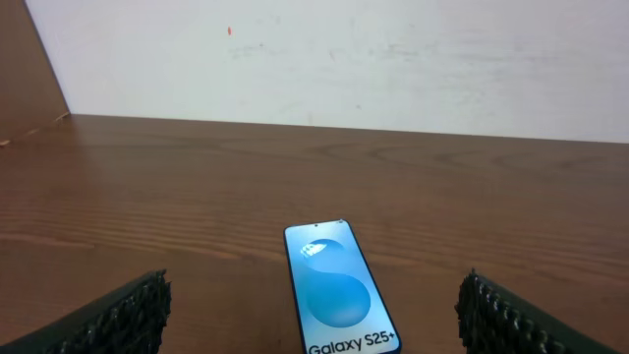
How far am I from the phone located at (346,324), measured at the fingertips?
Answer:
184 millimetres
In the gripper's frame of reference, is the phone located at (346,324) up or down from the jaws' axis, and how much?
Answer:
down: 147 millimetres
